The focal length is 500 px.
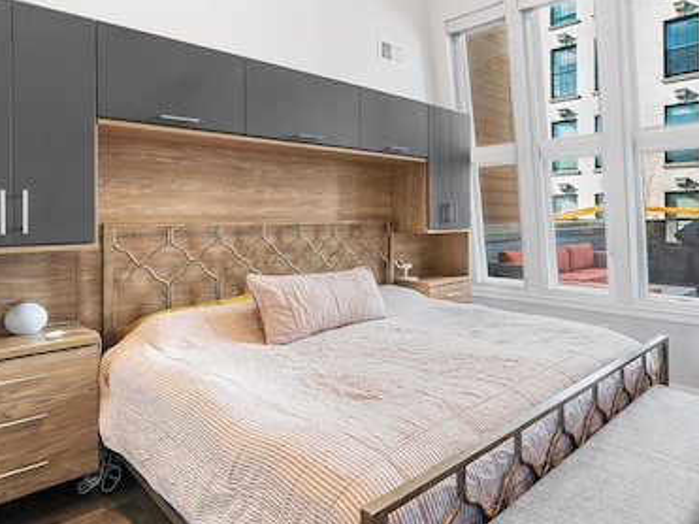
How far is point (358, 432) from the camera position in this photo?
1503 mm

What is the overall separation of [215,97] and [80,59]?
602mm

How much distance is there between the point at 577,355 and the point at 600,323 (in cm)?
177

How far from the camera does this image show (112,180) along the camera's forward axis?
292 cm

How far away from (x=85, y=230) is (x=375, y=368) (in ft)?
4.77

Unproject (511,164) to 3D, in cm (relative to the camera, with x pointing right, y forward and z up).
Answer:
(144, 417, 85)

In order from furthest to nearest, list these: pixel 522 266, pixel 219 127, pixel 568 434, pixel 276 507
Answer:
pixel 522 266 > pixel 219 127 > pixel 568 434 > pixel 276 507

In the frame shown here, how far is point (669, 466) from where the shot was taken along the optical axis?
1459 mm

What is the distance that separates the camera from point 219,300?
10.6ft

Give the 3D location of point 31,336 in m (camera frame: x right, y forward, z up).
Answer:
(-1.35, 2.56, -0.31)

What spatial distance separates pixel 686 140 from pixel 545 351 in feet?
6.66

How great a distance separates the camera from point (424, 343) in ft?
8.12

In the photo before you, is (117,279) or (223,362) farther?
(117,279)

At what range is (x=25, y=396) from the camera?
7.88ft

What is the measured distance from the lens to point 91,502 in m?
2.67

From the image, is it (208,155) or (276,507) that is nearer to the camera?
(276,507)

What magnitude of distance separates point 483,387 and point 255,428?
781 millimetres

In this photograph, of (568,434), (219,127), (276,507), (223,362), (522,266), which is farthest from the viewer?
(522,266)

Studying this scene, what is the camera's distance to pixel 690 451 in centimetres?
153

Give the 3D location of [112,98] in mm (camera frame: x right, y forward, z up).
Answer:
(-1067, 2523, 770)

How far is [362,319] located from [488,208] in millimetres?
2058

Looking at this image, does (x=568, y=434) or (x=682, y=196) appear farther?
(x=682, y=196)

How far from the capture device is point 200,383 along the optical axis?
6.65 ft
